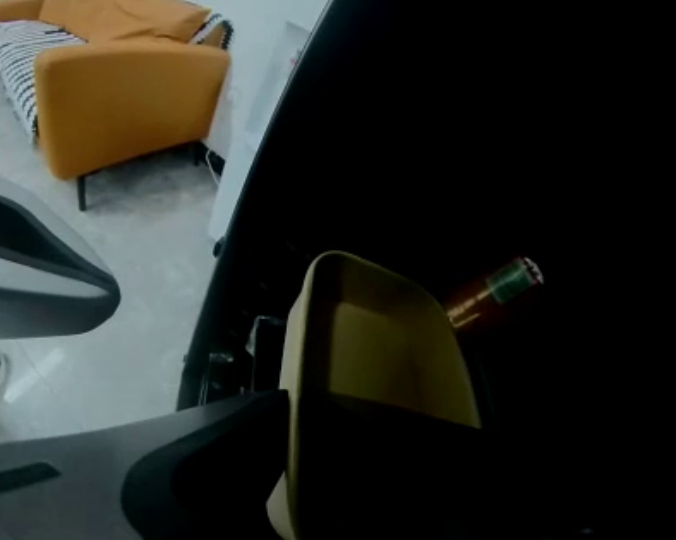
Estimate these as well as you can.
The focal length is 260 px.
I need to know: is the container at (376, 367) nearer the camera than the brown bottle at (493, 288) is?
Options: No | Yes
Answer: Yes
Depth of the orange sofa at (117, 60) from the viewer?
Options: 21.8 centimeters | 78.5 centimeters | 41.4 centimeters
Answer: 41.4 centimeters
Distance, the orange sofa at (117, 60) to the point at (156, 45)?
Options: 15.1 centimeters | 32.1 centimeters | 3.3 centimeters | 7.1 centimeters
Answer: 15.1 centimeters
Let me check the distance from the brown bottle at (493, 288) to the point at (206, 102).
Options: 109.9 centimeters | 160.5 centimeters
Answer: 109.9 centimeters
